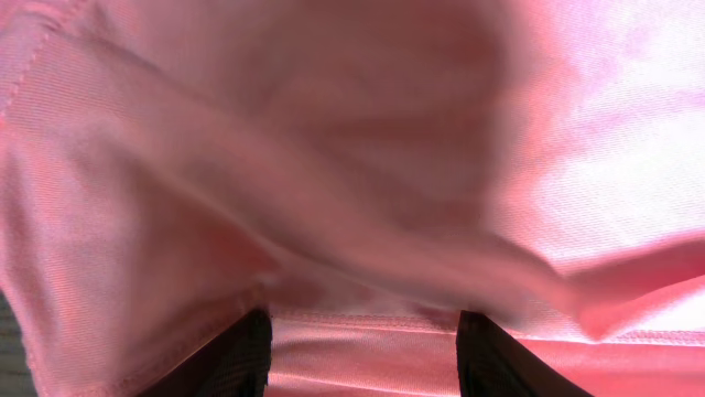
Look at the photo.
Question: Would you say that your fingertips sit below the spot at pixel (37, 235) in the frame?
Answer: Yes.

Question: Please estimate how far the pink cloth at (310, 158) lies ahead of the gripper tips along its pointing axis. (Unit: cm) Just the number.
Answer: 1.0

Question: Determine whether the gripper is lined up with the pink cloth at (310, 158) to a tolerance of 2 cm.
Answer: No.

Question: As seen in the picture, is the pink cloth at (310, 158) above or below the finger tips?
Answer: Above.

